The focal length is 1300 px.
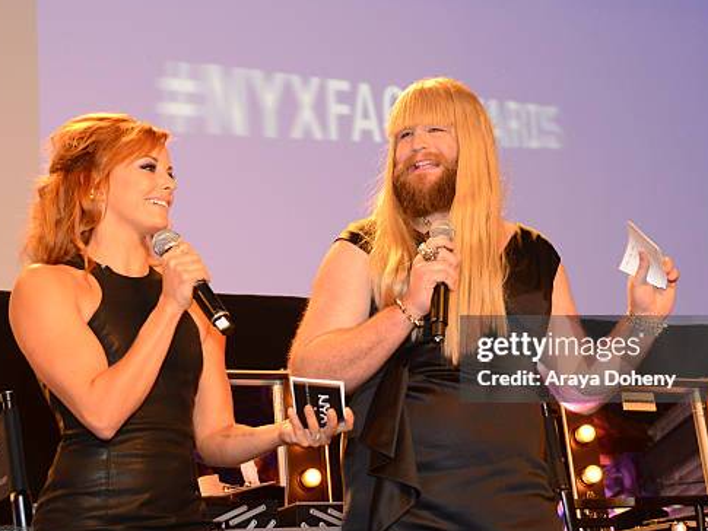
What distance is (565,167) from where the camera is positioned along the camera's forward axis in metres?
4.86

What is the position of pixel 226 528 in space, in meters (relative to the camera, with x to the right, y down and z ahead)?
(-0.37, 0.76, 3.78)

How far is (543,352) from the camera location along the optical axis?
8.28 ft

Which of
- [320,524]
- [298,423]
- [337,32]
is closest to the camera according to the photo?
[298,423]

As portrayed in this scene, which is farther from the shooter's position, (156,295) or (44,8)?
(44,8)

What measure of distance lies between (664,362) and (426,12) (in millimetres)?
1829

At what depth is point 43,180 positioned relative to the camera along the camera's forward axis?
261 centimetres

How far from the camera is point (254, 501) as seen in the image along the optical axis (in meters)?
3.88

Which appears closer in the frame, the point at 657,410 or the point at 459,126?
the point at 459,126

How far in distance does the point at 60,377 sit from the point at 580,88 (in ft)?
10.2

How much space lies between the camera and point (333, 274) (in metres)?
2.43

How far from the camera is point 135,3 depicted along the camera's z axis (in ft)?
14.5

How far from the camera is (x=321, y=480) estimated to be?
4467mm

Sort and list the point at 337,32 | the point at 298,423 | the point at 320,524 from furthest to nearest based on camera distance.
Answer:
the point at 337,32
the point at 320,524
the point at 298,423

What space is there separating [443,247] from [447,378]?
24cm

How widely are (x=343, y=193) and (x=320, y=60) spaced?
48 cm

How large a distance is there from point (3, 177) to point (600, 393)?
98.6 inches

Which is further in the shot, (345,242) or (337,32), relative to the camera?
(337,32)

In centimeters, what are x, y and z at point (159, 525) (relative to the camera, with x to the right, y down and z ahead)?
(-34, 46, 229)

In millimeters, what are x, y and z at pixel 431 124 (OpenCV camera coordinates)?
(150, -273, 2520)

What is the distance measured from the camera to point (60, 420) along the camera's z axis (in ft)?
7.90

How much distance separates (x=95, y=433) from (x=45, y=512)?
0.53 feet

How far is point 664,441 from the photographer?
4529 millimetres
